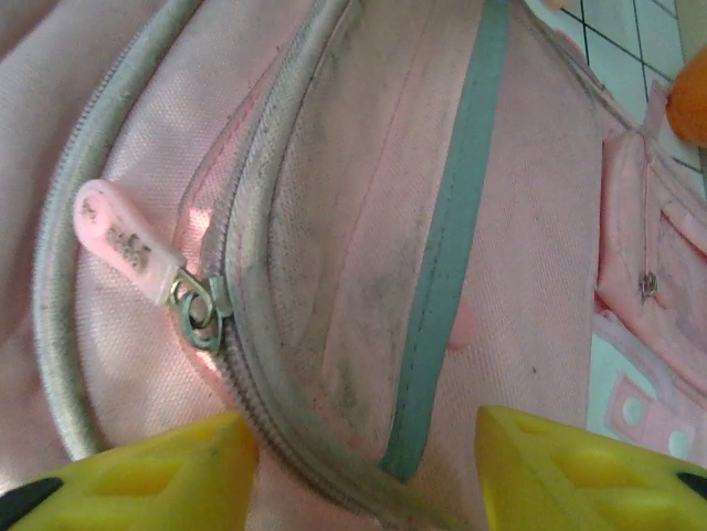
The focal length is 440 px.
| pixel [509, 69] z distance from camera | 0.186 m |
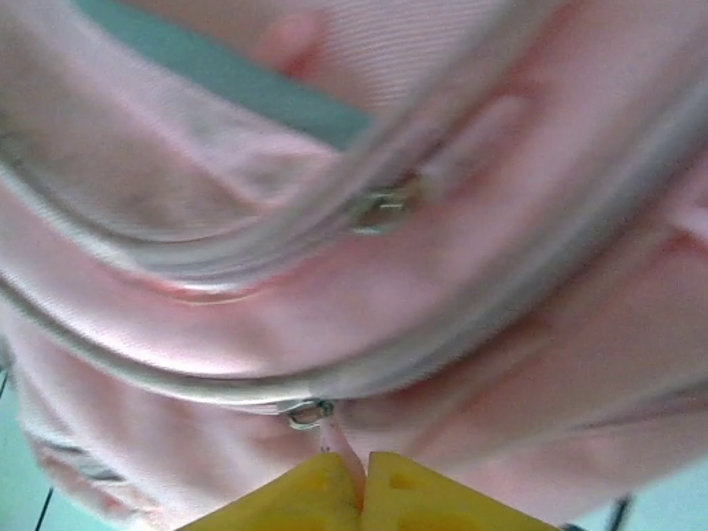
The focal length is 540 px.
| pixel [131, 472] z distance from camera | 0.140 m |
